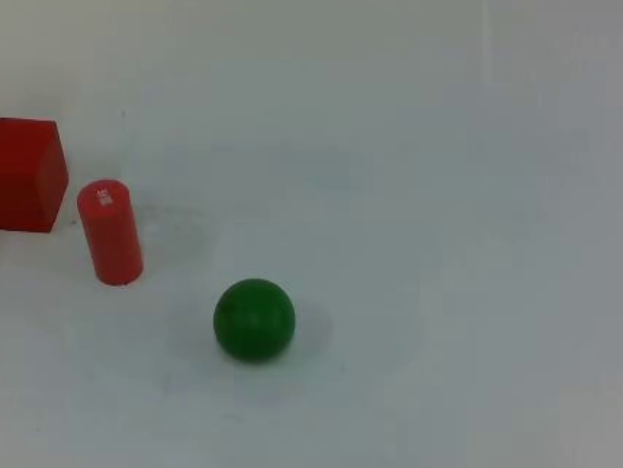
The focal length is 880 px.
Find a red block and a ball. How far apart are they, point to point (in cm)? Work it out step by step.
Red block: pixel (9, 170), depth ≈ 50.0 cm
Ball: pixel (254, 313), depth ≈ 44.4 cm
Offset across the image ≈ 15.8 cm
Depth offset = 50.0 - 44.4 = 5.6 cm
Distance = sqrt(offset across the image^2 + depth offset^2) = sqrt(15.8^2 + 5.6^2) = 16.8 cm
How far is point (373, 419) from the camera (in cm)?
43.7
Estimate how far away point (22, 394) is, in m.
0.458
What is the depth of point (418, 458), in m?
0.422
